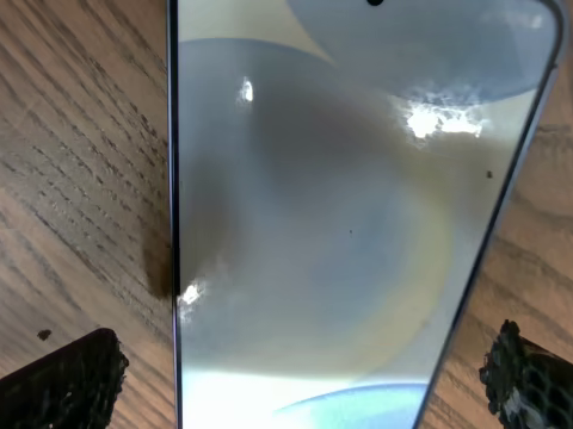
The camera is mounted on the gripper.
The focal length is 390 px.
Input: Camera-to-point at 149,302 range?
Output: 4.4 inches.
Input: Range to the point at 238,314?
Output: 4.2 inches.
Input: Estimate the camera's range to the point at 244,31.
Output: 3.2 inches.
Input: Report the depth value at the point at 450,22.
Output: 3.0 inches.
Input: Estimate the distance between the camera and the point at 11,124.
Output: 3.6 inches.
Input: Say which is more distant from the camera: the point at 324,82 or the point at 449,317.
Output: The point at 449,317.
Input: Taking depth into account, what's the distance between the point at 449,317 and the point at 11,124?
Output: 4.7 inches.
